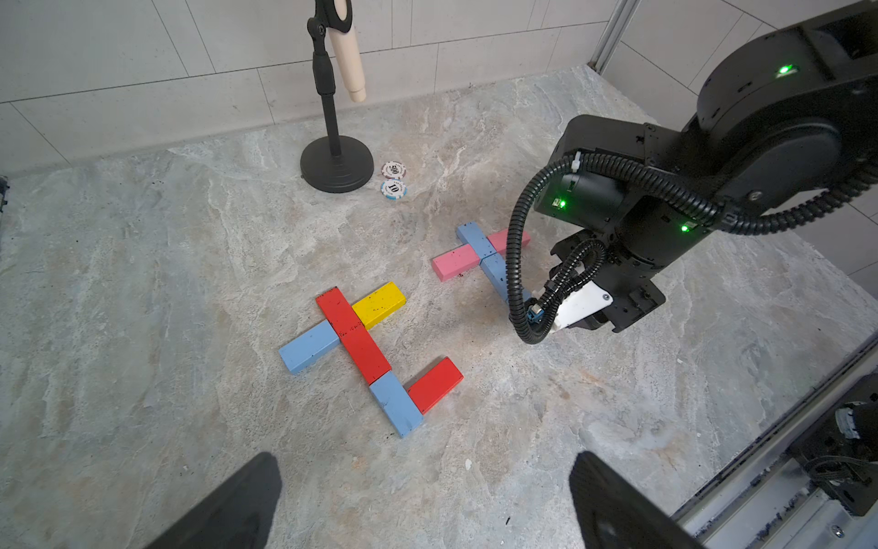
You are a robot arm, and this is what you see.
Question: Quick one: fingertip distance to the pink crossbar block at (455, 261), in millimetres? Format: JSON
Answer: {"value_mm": 331}

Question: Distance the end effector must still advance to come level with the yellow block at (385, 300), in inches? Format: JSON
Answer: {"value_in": 10.5}

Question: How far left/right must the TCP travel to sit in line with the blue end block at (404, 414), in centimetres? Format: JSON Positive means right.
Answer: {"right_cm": -2.3}

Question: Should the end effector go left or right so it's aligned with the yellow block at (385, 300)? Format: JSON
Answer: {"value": "left"}

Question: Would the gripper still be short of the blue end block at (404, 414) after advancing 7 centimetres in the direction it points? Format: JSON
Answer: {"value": true}

